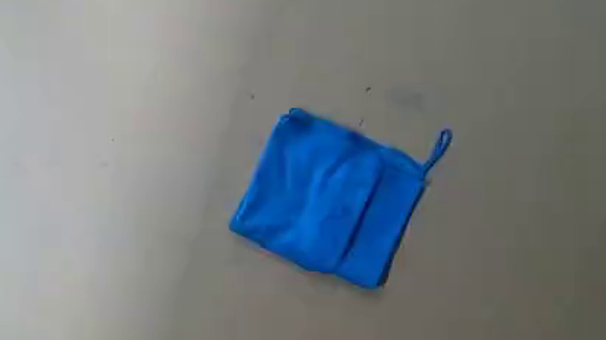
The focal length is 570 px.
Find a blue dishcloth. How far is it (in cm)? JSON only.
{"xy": [330, 200], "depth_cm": 59.6}
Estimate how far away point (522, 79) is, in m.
0.590
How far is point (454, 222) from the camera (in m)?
0.604
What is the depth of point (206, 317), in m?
0.621
